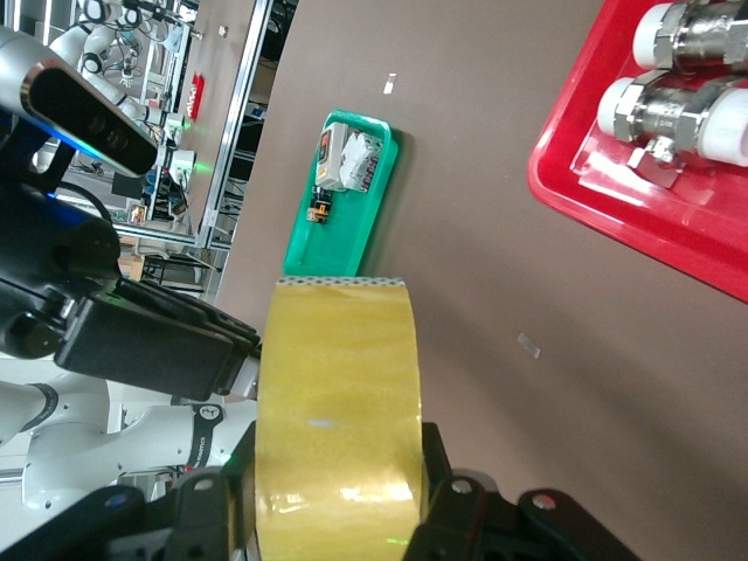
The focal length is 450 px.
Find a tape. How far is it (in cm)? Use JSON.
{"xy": [339, 385], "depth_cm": 13.6}
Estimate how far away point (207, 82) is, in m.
2.53
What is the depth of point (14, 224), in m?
0.20
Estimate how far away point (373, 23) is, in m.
0.79
